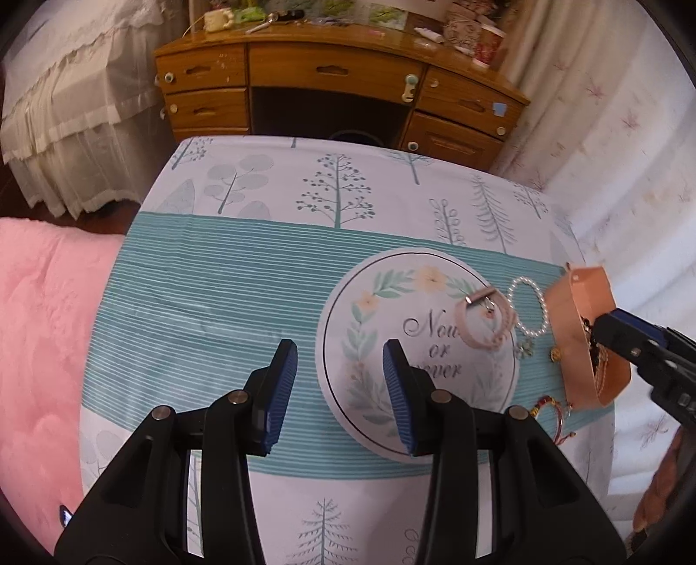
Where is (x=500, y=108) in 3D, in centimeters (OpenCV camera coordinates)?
(48.6, -50.6, 59.6)

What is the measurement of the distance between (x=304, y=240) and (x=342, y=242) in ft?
0.124

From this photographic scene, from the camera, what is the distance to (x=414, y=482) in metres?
0.164

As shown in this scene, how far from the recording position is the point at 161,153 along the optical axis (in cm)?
84.5

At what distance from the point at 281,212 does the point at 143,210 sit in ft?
0.588

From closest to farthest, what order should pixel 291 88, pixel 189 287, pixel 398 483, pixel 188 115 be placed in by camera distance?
pixel 398 483 < pixel 189 287 < pixel 291 88 < pixel 188 115

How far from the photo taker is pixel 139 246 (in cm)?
23.3

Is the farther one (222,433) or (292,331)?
(292,331)

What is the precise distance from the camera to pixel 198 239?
0.247m

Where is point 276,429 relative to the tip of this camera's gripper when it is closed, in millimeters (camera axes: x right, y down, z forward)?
(-22, 18, -53)

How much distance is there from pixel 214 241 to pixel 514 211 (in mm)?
401

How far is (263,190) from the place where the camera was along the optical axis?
0.939ft

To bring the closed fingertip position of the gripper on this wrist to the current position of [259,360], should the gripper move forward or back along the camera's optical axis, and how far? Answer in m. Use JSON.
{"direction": "forward", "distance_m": 0.071}

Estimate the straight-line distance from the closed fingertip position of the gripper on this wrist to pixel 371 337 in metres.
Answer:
0.097

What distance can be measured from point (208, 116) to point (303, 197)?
74.6 cm

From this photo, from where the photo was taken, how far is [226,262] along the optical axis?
0.783ft

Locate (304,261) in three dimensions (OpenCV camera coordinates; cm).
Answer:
(-3.5, -1.1, 24.9)

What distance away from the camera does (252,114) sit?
0.729 metres

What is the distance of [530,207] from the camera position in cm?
34.9

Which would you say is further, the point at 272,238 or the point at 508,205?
the point at 508,205

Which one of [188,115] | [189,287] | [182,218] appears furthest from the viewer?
[188,115]

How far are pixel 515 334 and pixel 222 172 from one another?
391 millimetres

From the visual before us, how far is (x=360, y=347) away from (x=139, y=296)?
0.218 m

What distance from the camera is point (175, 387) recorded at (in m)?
0.178

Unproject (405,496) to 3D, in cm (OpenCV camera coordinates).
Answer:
(5.2, 18.2, 15.7)

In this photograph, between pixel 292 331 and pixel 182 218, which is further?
pixel 182 218

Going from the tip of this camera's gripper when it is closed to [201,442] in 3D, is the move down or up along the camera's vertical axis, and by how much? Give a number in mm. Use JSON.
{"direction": "down", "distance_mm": 18}
